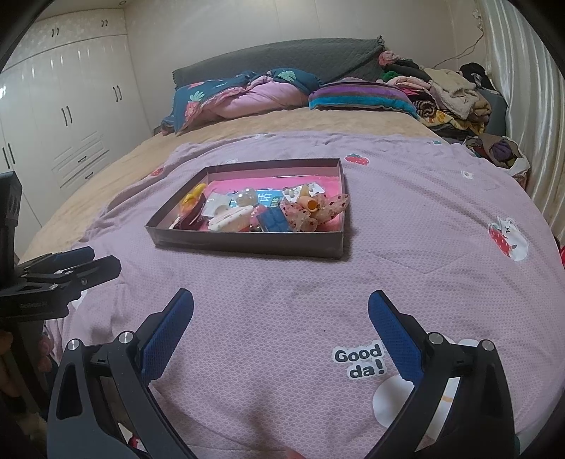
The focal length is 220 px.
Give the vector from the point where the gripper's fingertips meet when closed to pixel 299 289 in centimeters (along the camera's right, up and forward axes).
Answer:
(2.0, -2.5, 9.7)

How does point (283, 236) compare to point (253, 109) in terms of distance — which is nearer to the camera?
point (283, 236)

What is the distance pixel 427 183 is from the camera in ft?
1.102

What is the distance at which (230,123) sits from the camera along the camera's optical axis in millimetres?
1124

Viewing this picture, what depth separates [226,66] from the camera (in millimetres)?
1643

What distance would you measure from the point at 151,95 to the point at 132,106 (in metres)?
0.281

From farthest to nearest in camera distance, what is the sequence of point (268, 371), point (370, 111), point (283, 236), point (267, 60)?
point (267, 60), point (370, 111), point (283, 236), point (268, 371)

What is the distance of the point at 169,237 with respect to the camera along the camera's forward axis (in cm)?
30.0

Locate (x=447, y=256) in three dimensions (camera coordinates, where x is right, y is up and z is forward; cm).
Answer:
(21.0, -3.1, 21.2)

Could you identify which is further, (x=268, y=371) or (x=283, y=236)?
(x=283, y=236)

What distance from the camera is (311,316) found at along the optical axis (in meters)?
0.200

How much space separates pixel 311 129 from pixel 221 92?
0.782 metres

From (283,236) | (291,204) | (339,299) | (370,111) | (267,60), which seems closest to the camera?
(339,299)

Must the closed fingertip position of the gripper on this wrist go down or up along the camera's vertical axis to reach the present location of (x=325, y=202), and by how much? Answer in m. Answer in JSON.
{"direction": "up", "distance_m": 0.077}

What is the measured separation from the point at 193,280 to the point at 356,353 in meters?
0.206

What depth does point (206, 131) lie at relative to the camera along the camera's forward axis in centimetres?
106.3

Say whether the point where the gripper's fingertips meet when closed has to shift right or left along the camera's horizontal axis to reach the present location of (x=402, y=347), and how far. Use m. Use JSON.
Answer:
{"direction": "right", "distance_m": 0.048}

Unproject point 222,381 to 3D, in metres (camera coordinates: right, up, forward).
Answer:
(-0.052, -0.135, 0.156)

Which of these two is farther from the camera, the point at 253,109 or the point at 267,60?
the point at 267,60

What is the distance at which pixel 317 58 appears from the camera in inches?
58.32

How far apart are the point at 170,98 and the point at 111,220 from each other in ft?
8.132

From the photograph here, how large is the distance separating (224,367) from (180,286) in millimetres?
124

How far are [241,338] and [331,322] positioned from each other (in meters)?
0.089

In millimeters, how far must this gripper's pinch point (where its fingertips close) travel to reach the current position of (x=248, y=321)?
100

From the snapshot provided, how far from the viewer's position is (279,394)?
0.474 ft

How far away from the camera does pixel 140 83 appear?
1.888 m

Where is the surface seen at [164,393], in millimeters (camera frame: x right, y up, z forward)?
(-114, -158, 145)
